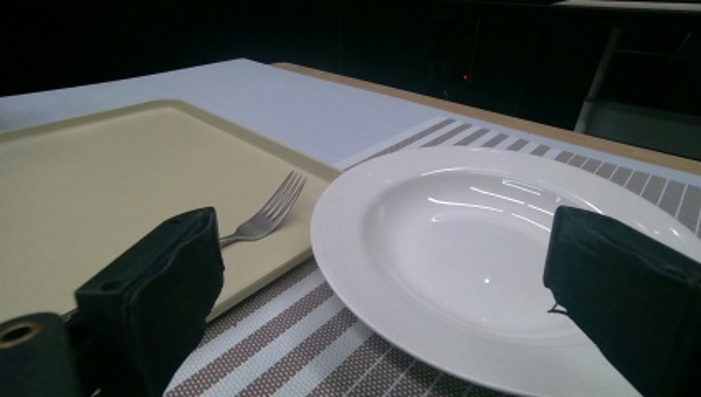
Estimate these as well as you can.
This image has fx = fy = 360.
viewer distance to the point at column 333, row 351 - 17.5 centimeters.
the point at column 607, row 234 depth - 7.2 centimeters.
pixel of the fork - column 267, row 217
